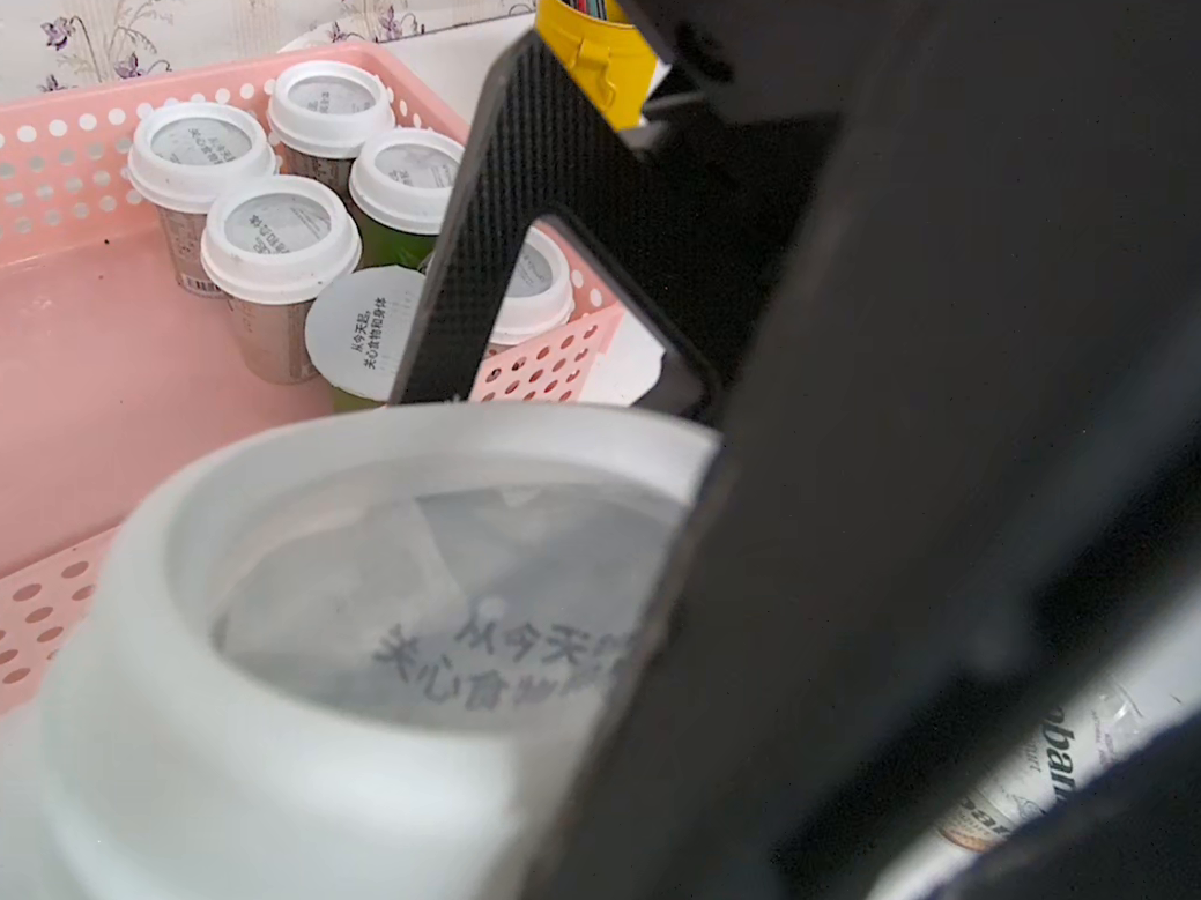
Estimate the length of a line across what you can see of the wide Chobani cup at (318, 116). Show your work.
Physical size ≈ 5.6 cm
Edges: (272, 93), (367, 141)
Size in the image = √((367 - 272)² + (141 - 93)²) = 106 px
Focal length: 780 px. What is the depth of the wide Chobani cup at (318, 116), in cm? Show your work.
Depth = focal length × physical size / size in the image = 780 × 5.6 / 106 = 41.2 cm
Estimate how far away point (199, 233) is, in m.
0.40
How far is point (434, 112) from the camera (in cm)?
45.0
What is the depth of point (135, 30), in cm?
55.0
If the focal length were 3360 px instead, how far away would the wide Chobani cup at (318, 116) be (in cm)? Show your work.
Depth = focal length × physical size / size in the image = 3360 × 5.6 / 106 = 177.5 cm
